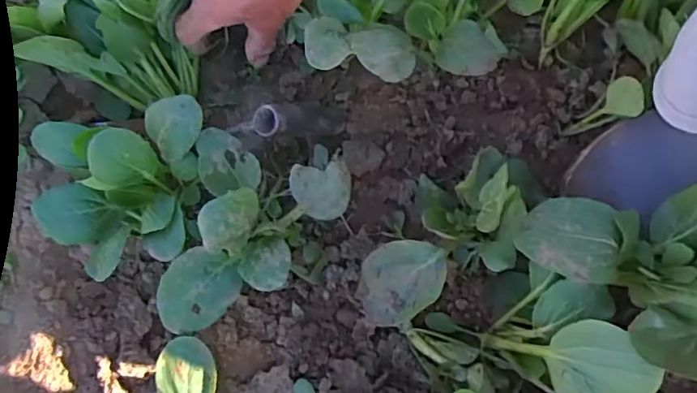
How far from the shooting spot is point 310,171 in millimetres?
400

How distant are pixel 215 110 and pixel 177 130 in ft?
0.372

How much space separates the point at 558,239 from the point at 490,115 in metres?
0.153

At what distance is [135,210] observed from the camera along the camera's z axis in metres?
0.437

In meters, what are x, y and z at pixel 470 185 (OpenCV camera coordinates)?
(0.094, -0.008, 0.414)

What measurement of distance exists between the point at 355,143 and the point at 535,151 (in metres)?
0.154

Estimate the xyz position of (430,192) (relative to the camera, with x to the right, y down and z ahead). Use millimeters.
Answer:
(67, -4, 434)

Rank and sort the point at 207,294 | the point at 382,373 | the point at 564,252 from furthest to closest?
the point at 382,373 → the point at 207,294 → the point at 564,252

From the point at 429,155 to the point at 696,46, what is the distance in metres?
0.249

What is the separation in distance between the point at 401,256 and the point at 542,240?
0.323ft

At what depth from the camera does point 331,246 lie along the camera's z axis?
455mm

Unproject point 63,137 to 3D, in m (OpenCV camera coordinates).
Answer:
(-0.213, -0.044, 0.401)

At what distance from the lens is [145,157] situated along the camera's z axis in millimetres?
379

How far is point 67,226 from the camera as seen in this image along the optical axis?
39.6 centimetres

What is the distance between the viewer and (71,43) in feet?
1.361

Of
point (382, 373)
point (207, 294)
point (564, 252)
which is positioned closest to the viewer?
point (564, 252)

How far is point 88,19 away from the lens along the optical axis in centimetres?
43.1

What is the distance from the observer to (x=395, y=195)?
46.4 cm

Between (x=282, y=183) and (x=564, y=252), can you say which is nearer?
(x=564, y=252)

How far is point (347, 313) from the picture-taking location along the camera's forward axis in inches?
17.35

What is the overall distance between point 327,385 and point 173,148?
219 millimetres

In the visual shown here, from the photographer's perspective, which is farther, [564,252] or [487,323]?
[487,323]

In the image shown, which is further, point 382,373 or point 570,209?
point 382,373
